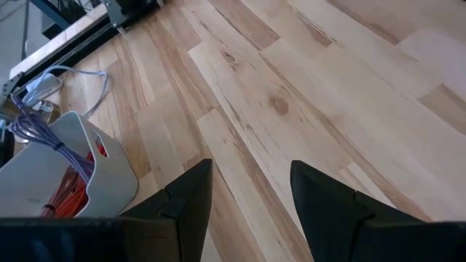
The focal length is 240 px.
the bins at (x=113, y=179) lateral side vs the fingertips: left
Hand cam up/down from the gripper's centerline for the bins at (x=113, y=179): down
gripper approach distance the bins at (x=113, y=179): 15.8 centimetres
